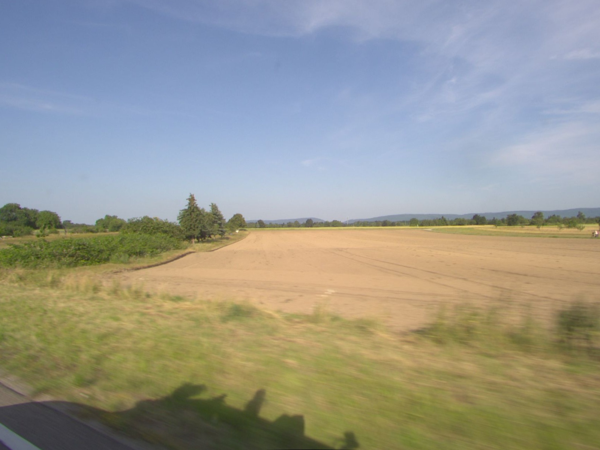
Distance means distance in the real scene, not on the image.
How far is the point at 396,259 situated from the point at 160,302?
21.2 metres

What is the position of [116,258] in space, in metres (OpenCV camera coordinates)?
(-13.51, 2.37, 27.50)

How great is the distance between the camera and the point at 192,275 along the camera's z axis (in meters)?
21.0

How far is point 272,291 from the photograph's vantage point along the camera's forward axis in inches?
536

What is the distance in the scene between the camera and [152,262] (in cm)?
3078

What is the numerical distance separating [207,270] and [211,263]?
19.4ft

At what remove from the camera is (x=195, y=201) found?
7232cm

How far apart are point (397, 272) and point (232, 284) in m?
8.66

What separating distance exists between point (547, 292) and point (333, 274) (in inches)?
376

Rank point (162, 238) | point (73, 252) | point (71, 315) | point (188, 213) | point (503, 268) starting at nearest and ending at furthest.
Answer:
point (71, 315), point (503, 268), point (73, 252), point (162, 238), point (188, 213)

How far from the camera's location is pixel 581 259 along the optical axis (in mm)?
25392

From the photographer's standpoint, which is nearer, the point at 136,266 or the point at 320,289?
the point at 320,289

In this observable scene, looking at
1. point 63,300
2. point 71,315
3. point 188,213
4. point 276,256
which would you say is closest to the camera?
point 71,315

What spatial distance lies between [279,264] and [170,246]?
18.4m

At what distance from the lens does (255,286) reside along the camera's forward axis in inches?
588

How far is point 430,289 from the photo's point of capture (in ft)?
43.5

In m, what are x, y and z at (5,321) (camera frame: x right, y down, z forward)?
(-5.38, 1.70, 6.85)

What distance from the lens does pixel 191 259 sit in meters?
35.0

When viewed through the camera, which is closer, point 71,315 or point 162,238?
point 71,315

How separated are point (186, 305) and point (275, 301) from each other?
115 inches

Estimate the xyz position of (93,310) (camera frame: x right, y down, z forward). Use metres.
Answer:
(-4.46, 1.78, 8.07)

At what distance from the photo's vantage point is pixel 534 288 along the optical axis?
509 inches

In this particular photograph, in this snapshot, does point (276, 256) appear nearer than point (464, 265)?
No
